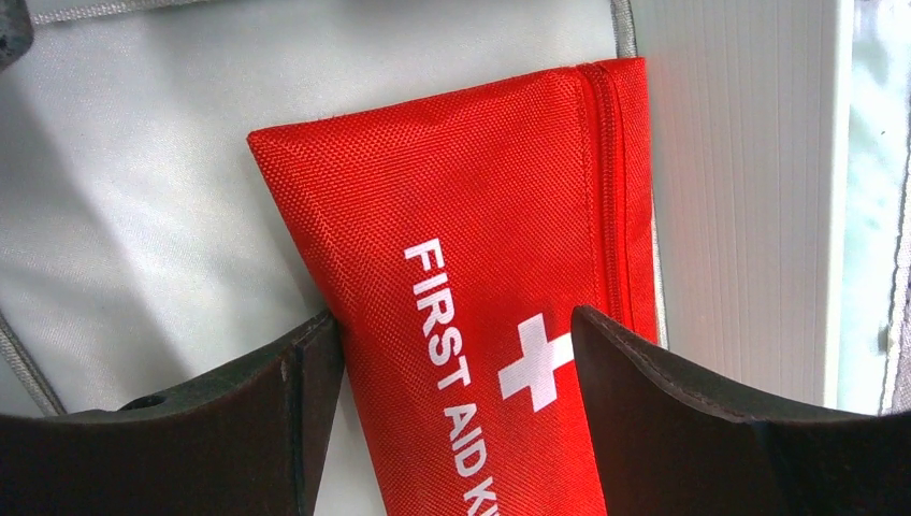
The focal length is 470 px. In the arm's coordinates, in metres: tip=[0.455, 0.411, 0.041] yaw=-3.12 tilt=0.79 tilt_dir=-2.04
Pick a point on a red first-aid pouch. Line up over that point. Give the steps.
Red first-aid pouch: at (463, 198)
Going straight down, the gripper lands at: (459, 313)
Gap right in the image ≈ -0.003 m
Gap up in the image ≈ 0.037 m
Image right, in the arm's axes = (cos(yaw), sin(yaw)) = (cos(-3.12), sin(-3.12)) = (-1.000, -0.022)
Image up, in the arm's axes = (-sin(yaw), cos(yaw)) = (0.022, -1.000)
Move = gap right × image right + gap up × image up = -0.003 × (-1.000, -0.022) + 0.037 × (0.022, -1.000) = (0.004, -0.037) m
Goal = tip + move = (0.455, 0.411) + (0.004, -0.037) = (0.459, 0.374) m
Distance to move = √(0.004² + (-0.037)²) = 0.037 m
Lined up to begin with (within 0.02 m)? 0.037 ≥ 0.02, so no
